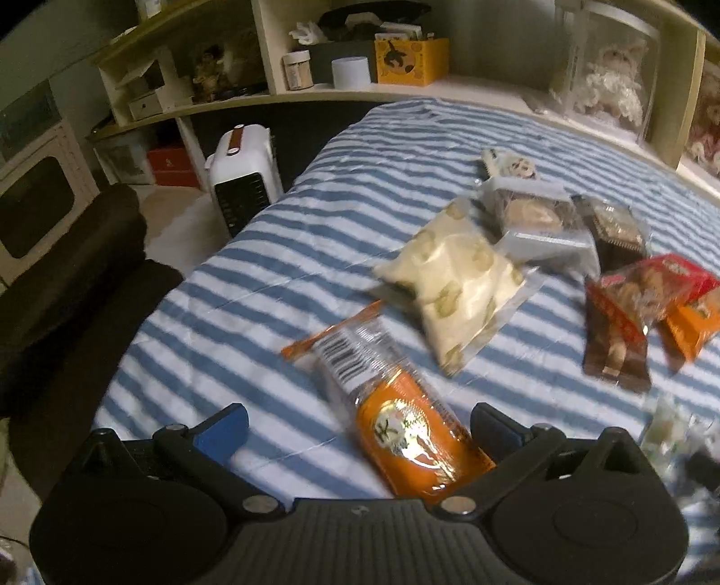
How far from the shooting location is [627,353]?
16.4 cm

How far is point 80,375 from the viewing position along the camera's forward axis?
12.93 inches

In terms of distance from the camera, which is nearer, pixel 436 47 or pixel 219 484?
pixel 219 484

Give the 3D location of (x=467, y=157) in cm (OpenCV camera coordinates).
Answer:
(10.7, -16.9, 28.9)

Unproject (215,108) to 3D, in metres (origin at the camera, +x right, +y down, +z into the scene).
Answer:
(-0.321, -0.493, 0.586)

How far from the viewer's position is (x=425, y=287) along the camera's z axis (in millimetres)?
181

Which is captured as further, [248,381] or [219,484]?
[248,381]

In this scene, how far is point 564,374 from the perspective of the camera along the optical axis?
0.173m

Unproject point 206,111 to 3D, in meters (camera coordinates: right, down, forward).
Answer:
(-0.371, -0.527, 0.629)

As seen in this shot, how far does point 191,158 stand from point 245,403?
854 millimetres

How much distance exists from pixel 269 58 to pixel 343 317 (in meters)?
0.566

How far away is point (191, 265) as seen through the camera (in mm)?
642

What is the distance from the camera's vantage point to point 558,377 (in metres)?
0.173

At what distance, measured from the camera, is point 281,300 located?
0.205 meters

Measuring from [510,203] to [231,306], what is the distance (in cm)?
20.8

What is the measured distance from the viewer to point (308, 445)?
0.157 meters

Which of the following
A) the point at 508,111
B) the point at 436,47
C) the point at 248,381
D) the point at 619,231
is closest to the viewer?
the point at 248,381

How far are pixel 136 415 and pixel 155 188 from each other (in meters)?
1.069

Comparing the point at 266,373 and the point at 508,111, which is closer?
the point at 266,373

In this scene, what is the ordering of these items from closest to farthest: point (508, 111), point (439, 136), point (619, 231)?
point (619, 231)
point (439, 136)
point (508, 111)

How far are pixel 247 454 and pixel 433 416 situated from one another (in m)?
0.092

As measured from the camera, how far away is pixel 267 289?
21.2cm

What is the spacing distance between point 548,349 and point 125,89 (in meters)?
1.191
